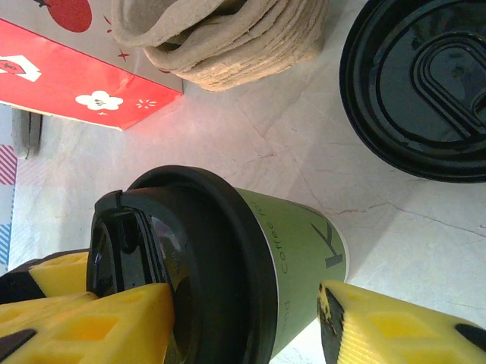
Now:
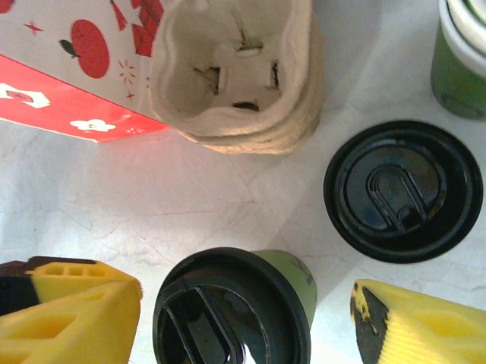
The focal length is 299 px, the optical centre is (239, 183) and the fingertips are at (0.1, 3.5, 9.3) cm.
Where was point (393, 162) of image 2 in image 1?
[452, 31]
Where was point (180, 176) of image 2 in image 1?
[194, 144]
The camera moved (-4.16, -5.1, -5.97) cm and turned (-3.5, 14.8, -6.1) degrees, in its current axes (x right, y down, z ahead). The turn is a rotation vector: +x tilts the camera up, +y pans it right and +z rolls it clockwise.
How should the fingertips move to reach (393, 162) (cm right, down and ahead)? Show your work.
Same point in image 1: (452, 31)
Lens distortion: small
Corrected for the turn = (452, 31) rotated by (3.5, -14.8, 6.1) degrees = (369, 48)
Shift in y = 48 - 162 = -114 px
Pixels from centre = 48 - 183 = -135 px
Depth = (focal length * move down - pixels from centre * move ahead) / shift = (299 * (-5.1) - (-135) * (-5.97)) / (-114) = (-1524.9 - 805.95) / (-114) = -2330.85 / (-114) = 20.4 cm
Right of the camera = (x - centre x) * depth / focal length = (393 - 239) * 20.4 / 299 = 10.5 cm
Down from the camera = (y - centre y) * depth / focal length = (162 - 183) * 20.4 / 299 = -1.4 cm
Offset = (right, down, depth) - fingertips = (10.5, -1.4, 20.4) - (0.1, 3.5, 9.3) = (10.4, -4.9, 11.1) cm
Between the fingers? no
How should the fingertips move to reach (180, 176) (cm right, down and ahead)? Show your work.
Same point in image 1: (194, 144)
Lens distortion: small
Corrected for the turn = (194, 144) rotated by (3.5, -14.8, 6.1) degrees = (115, 112)
Shift in x = 115 - 180 = -65 px
Pixels from centre = 115 - 239 = -124 px
Depth = (focal length * move right - pixels from centre * move ahead) / shift = (299 * (-4.16) - (-124) * (-5.97)) / (-65) = (-1243.84 - 740.28) / (-65) = -1984.12 / (-65) = 30.5 cm
Right of the camera = (x - centre x) * depth / focal length = (180 - 239) * 30.5 / 299 = -6.0 cm
Down from the camera = (y - centre y) * depth / focal length = (176 - 183) * 30.5 / 299 = -0.7 cm
Offset = (right, down, depth) - fingertips = (-6.0, -0.7, 30.5) - (0.1, 3.5, 9.3) = (-6.1, -4.2, 21.2) cm
Between the fingers? no
